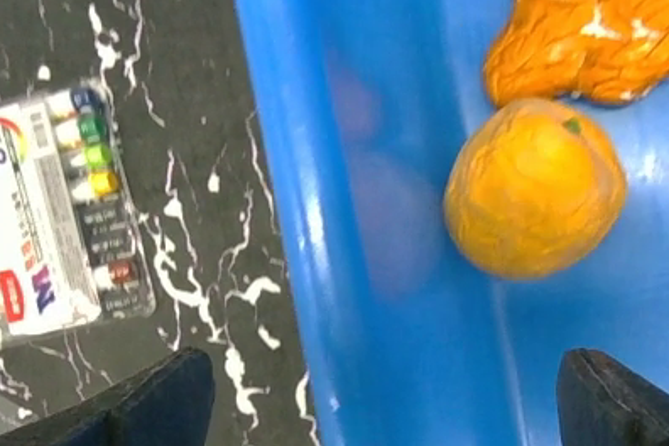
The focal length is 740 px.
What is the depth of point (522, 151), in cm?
22.1
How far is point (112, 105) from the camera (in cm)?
30.6
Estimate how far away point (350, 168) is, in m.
0.18
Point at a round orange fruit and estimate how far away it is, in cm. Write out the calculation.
Position in the image: (534, 198)
Endpoints: (467, 258), (597, 127)
Size in pixels = √((597 - 467)² + (258 - 127)²) = 185 px
Physical size ≈ 6.0 cm
Distance from the camera = focal length · physical size / size in pixels = 740 · 6.0 / 185 = 24.0 cm
